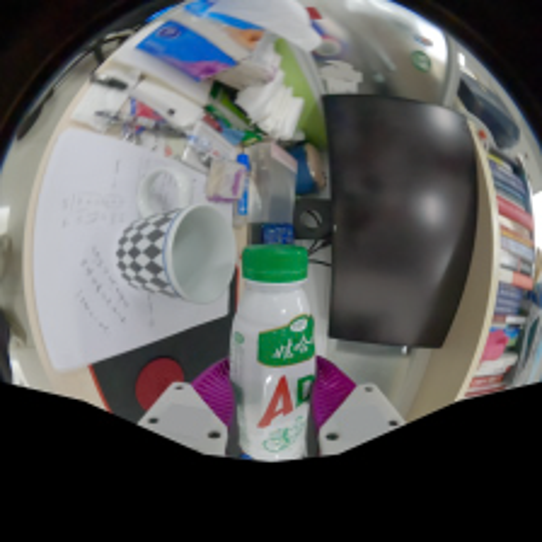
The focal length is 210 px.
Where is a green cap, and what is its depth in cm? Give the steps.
Location: (274, 264)
Edges: (243, 263), (306, 263)
Size in the image = 306 - 243 = 63 px
Actual size: about 3.0 cm
Distance = focal length * actual size / size in the image = 210 * 3.0 / 63 = 10.0 cm
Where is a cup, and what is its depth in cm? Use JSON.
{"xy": [189, 252], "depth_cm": 19.5}
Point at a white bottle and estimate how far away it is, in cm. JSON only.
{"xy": [272, 347], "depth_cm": 9.5}
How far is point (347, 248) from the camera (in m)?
0.411
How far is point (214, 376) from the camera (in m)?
0.108
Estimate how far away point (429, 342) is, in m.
0.390
